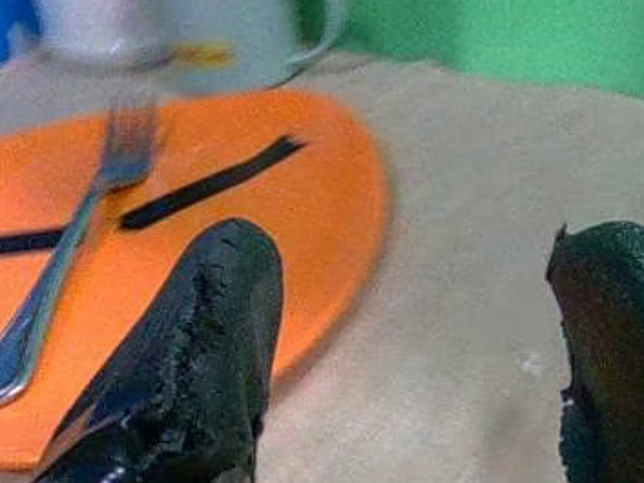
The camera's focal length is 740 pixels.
### Verify: the spot at (126, 90) has smaller depth from the camera than the spot at (39, 214).
A. No B. Yes
A

### Which is farther out, the spot at (584, 436) or the spot at (464, 188)?
A. the spot at (464, 188) B. the spot at (584, 436)
A

### the depth at the spot at (185, 175)?
A. 0.350 m B. 0.713 m C. 1.017 m D. 0.499 m
A

### Tell me how far into the scene the spot at (482, 201) sits, measured from the camera.
A. 0.036 m B. 0.322 m C. 0.074 m D. 0.155 m
B

### how far away is the spot at (584, 436) from the spot at (39, 214)
A. 0.607 m B. 0.296 m
B

